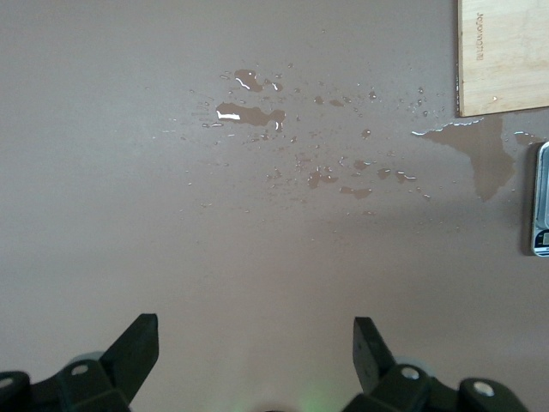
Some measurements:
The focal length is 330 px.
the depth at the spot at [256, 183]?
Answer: Approx. 592 millimetres.
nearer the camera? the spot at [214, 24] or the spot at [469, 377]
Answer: The spot at [214, 24].
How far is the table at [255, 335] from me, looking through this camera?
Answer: Approx. 654 millimetres.
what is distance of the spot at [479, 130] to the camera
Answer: Approx. 564 millimetres.
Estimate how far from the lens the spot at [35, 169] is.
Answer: Approx. 593 millimetres.
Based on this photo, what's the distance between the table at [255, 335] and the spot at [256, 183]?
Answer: Approx. 300 millimetres.
